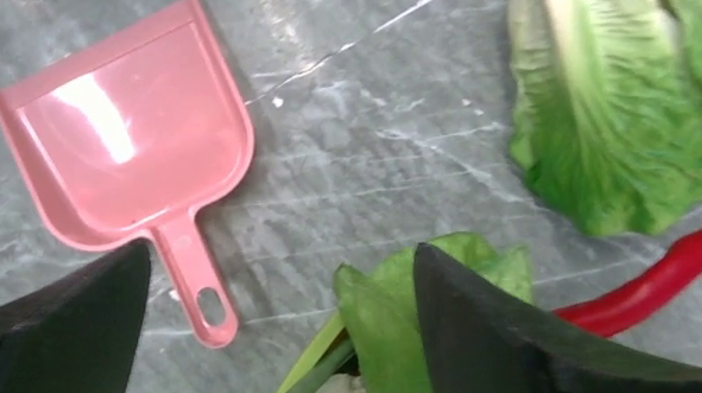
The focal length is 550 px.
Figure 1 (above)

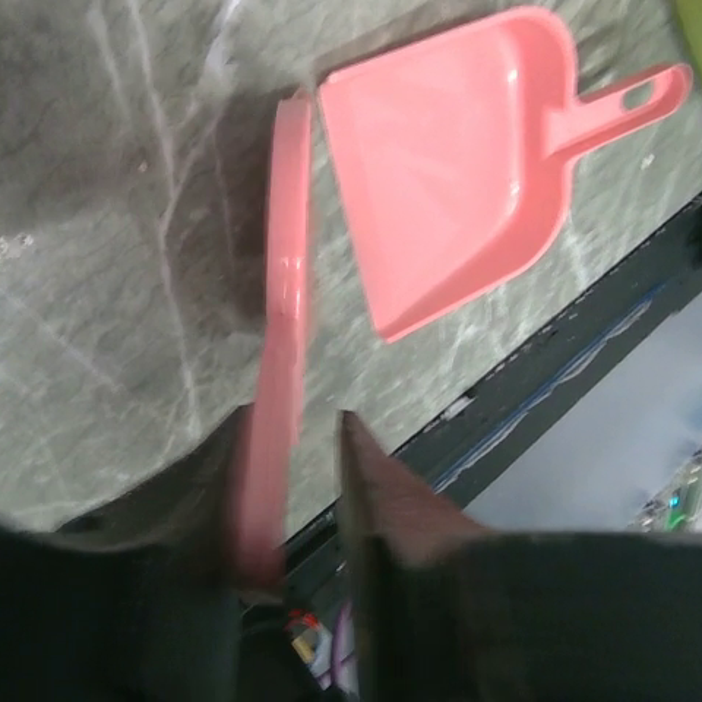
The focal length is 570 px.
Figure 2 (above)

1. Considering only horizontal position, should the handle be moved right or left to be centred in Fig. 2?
left
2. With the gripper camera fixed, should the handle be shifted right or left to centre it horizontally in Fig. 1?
right
